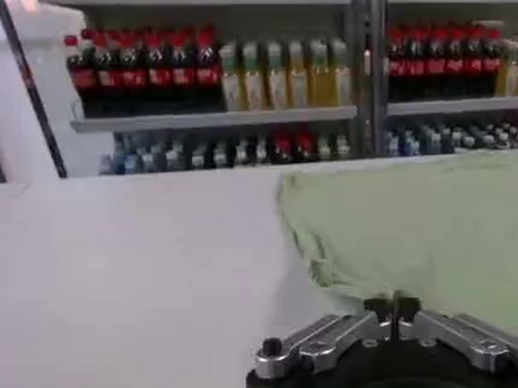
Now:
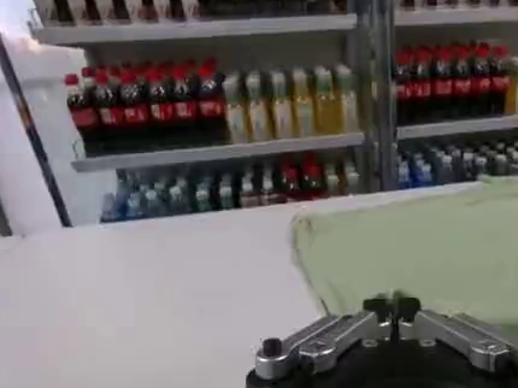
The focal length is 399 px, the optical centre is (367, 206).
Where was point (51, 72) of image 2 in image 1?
[50, 33]
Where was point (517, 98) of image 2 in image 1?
[507, 80]
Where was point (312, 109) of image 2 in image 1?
[307, 81]
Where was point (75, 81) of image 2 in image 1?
[74, 42]
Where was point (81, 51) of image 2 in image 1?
[80, 13]
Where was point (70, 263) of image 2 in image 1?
[73, 207]
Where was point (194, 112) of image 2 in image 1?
[191, 79]
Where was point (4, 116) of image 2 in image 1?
[1, 74]
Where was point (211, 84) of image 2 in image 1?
[208, 52]
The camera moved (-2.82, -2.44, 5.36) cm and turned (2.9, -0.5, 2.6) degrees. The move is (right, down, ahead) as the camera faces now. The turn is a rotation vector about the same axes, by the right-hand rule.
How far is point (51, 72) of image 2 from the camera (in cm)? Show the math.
Match in image 1: (50, 33)
Lens distortion: small
With the camera's turn undone = (50, 33) rotated by (-2.9, 0.5, -2.6) degrees = (55, 72)
Shift in x = 55 - 51 = 4 px, too small to triangulate
Estimated depth ~ 147.1 cm
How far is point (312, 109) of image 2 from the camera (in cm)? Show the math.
Match in image 1: (307, 81)
Lens distortion: small
With the camera's turn undone = (307, 81) rotated by (-2.9, 0.5, -2.6) degrees = (306, 106)
Shift in x = 306 - 312 = -6 px, too small to triangulate
Estimated depth ~ 128.7 cm
